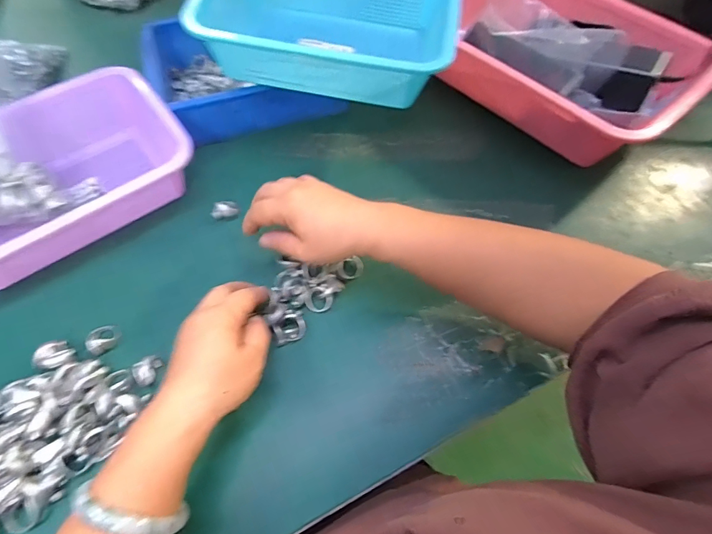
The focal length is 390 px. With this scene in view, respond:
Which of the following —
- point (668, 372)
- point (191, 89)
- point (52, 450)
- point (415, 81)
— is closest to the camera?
point (668, 372)

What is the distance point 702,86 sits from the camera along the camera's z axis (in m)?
0.433

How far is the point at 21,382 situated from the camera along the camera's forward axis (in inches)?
12.05

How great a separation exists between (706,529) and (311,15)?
551 millimetres

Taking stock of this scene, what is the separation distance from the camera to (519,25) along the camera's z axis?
495mm

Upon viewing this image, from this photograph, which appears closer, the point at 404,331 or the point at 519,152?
the point at 404,331

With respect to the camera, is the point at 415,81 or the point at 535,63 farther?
the point at 535,63

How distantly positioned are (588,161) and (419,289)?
0.837ft

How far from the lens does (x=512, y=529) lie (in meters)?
0.206

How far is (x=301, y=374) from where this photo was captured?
1.155ft

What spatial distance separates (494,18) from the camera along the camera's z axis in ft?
1.674

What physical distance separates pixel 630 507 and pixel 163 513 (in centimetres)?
25.4

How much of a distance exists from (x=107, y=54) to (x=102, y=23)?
4.6 centimetres

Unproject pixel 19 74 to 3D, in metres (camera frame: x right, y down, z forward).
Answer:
(-0.450, -0.257, 0.478)

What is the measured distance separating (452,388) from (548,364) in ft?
0.296

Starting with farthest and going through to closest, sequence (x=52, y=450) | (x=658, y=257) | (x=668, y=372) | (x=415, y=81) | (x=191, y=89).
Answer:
(x=191, y=89)
(x=658, y=257)
(x=415, y=81)
(x=52, y=450)
(x=668, y=372)

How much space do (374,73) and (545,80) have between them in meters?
0.217

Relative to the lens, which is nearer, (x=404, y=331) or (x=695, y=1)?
(x=404, y=331)

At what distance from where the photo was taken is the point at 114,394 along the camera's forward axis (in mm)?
317

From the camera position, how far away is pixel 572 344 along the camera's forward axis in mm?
302

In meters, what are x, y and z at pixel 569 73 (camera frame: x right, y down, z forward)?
(0.232, -0.214, 0.447)

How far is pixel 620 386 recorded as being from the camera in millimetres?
259

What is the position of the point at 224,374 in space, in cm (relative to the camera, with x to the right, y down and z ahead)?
(-9.2, 7.5, 26.6)
